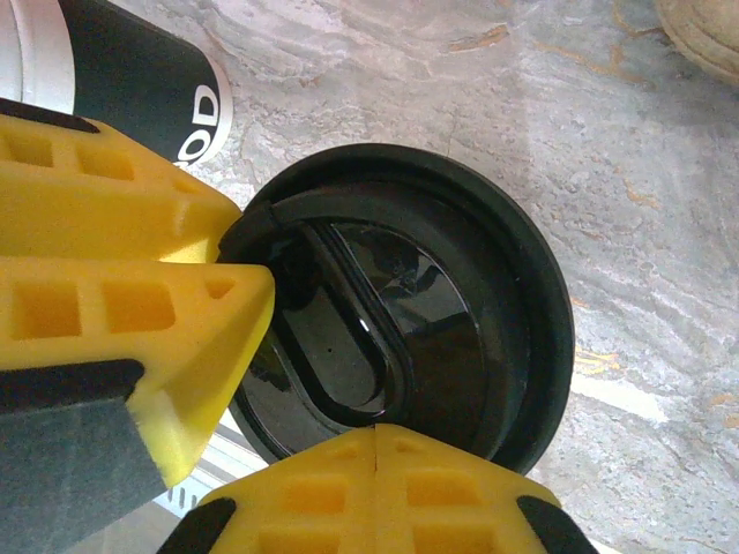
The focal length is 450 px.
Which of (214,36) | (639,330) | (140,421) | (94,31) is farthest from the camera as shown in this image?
(214,36)

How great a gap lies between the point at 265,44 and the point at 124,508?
0.216 meters

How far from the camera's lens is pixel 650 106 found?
165mm

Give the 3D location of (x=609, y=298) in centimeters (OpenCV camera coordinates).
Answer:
(9.7, 0.8, 18.2)

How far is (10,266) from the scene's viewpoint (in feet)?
0.203

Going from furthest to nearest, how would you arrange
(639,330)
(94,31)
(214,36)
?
1. (214,36)
2. (639,330)
3. (94,31)

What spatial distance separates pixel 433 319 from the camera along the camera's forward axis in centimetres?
8.5

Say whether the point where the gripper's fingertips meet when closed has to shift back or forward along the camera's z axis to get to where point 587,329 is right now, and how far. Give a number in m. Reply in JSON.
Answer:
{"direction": "forward", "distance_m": 0.095}

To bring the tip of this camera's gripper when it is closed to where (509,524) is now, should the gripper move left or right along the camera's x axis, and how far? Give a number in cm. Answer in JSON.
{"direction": "right", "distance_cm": 1.7}

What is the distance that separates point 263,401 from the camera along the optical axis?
11.0 cm

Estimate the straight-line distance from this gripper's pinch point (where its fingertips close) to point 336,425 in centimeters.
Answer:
1.0

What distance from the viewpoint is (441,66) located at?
0.193 metres

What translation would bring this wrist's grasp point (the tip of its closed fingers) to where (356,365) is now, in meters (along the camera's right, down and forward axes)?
(-0.004, -0.017, 0.000)

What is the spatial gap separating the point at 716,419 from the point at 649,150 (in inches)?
4.25

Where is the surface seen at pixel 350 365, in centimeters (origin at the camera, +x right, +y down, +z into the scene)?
(-0.4, 1.8, 9.4)

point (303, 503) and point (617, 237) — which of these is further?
point (617, 237)

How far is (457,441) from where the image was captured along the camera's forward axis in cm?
8.7

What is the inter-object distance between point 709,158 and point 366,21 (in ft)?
0.491

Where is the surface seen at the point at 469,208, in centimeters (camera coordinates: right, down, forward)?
(1.9, -1.4, 8.9)

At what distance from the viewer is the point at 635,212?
0.568 ft

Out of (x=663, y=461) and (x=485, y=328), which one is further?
(x=663, y=461)

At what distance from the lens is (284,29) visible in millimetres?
219

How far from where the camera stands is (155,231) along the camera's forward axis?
3.72 inches

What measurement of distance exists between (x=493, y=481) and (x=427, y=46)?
0.596 feet

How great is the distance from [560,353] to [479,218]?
31mm

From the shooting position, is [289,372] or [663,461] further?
[663,461]

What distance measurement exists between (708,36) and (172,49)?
0.653ft
